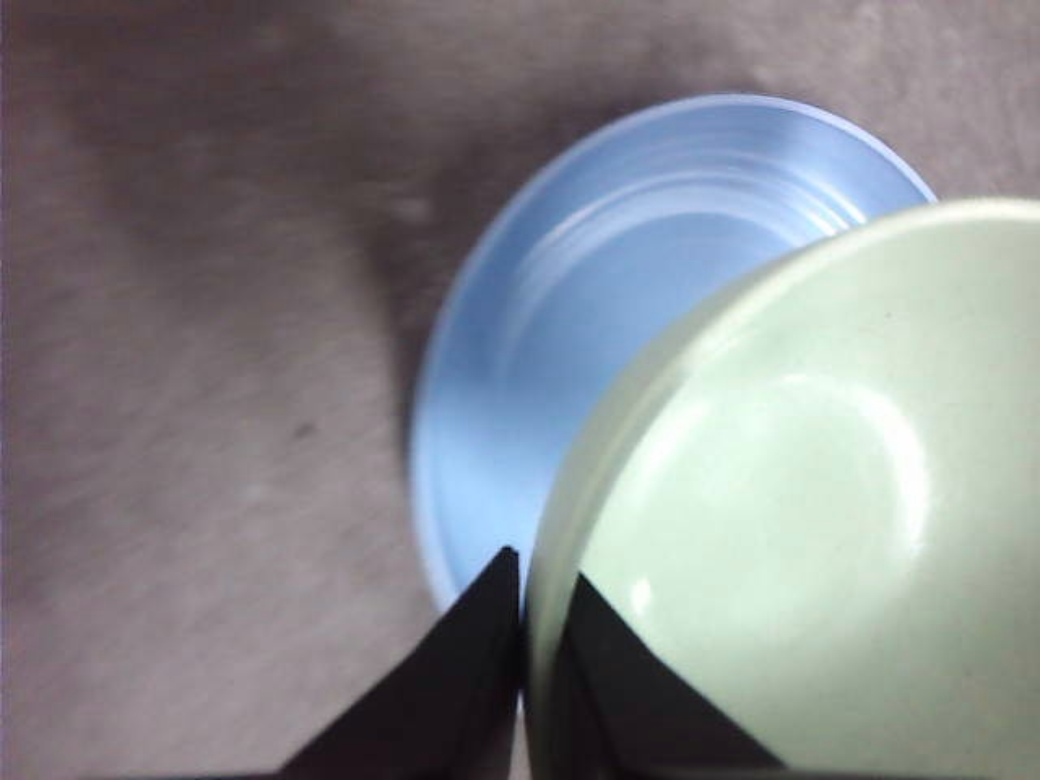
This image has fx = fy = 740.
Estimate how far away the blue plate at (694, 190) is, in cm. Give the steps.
Physical span ≈ 16.4 cm
Edge pixels: (413, 479), (819, 110)
Span in pixels = √((819 - 413)² + (479 - 110)²) = 549 px
Depth = focal length · physical span / span in pixels = 740 · 16.4 / 549 = 22.1 cm
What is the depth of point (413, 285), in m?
0.22
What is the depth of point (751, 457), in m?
0.16
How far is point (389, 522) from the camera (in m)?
0.22
